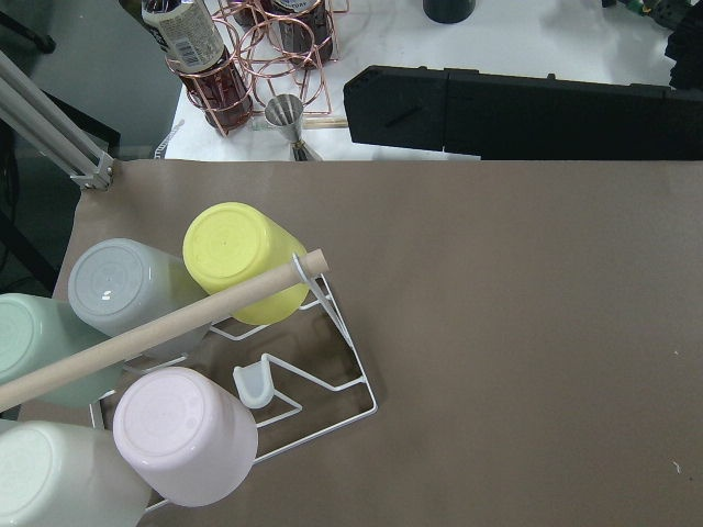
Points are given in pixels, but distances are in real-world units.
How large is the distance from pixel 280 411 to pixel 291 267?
19.0 centimetres

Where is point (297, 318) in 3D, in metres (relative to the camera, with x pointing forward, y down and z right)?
(0.452, 0.046, -0.049)

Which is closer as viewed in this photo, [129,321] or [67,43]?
[129,321]

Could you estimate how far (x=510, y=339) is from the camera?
423 mm

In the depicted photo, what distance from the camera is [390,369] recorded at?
42.6 cm

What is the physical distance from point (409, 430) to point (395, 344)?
71 mm

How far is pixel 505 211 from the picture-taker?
0.47 m

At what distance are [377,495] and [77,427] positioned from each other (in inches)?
8.62

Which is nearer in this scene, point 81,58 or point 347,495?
point 347,495

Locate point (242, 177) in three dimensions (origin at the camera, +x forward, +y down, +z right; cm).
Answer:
(51.0, -8.9, -11.0)

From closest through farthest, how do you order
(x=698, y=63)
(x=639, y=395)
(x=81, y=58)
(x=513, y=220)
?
(x=639, y=395), (x=513, y=220), (x=698, y=63), (x=81, y=58)

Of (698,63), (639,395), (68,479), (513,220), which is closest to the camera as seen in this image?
(68,479)

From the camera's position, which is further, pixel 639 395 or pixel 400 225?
pixel 400 225

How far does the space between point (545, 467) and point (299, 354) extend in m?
0.21

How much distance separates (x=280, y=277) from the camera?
278 millimetres

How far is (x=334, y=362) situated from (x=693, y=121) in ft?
1.25

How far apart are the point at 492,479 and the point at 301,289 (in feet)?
0.67

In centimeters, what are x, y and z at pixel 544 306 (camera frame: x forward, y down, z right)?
(42.9, 3.4, 16.1)

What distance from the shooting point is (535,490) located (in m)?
0.38

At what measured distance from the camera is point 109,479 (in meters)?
0.30

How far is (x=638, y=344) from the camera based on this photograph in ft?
1.34

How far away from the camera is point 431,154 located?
23.24 inches

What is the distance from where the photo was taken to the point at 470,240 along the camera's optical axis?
45.9 centimetres
